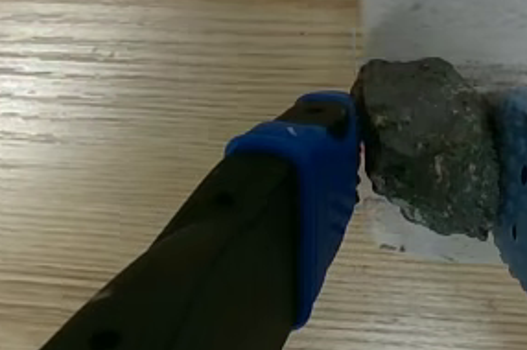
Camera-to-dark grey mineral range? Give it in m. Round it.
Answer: 0.12
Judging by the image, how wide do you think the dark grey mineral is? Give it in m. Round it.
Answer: 0.02
